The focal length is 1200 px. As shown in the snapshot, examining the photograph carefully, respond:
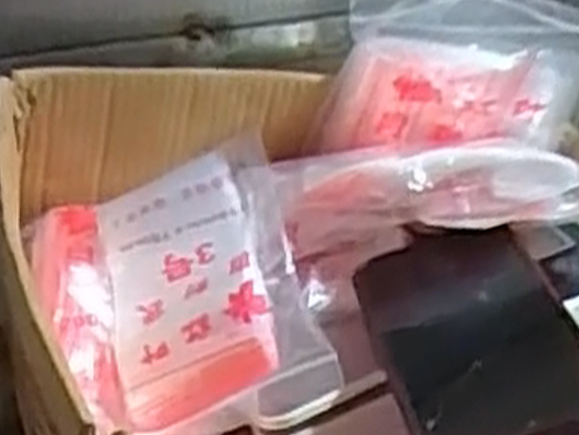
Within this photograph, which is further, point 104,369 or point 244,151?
point 244,151

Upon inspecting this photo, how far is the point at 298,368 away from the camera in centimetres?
52.4

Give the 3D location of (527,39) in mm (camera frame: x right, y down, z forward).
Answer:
(125, -93, 631)

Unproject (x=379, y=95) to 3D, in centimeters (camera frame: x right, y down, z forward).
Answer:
(4.9, -6.6, 65.0)

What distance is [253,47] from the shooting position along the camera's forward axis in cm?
68.3

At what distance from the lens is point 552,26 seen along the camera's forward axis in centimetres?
62.7

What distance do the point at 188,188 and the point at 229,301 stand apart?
0.279 ft

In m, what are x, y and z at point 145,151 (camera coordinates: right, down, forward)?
(-0.084, -0.038, 0.694)

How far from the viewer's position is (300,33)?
2.231 ft

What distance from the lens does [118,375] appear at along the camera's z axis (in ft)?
1.840

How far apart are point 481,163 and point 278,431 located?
15.9 centimetres

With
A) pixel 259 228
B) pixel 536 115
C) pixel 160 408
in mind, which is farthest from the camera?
pixel 536 115

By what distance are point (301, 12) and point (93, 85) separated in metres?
0.121

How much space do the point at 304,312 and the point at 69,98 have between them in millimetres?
183

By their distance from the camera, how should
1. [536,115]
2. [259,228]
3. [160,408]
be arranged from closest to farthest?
[160,408], [259,228], [536,115]

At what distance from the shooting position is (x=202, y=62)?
0.674m

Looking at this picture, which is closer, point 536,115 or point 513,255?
point 513,255

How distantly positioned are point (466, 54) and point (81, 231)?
8.82 inches

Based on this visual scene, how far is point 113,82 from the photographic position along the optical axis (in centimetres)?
63.6

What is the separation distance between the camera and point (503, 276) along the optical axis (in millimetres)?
593

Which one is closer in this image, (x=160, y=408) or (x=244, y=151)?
(x=160, y=408)

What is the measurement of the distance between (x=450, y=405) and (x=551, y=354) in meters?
0.060

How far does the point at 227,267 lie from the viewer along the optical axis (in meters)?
0.563
